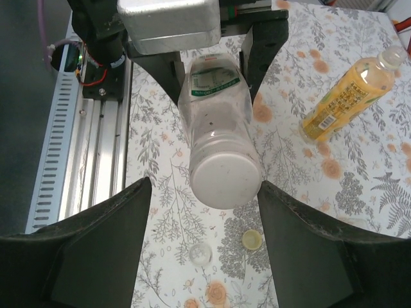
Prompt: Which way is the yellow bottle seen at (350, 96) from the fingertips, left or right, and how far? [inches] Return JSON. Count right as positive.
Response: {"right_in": 8.4}

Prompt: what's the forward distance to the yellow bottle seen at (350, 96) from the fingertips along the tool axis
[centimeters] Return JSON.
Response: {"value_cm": 22.5}

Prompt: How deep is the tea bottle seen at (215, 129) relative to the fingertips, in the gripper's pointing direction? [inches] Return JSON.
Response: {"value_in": 1.0}

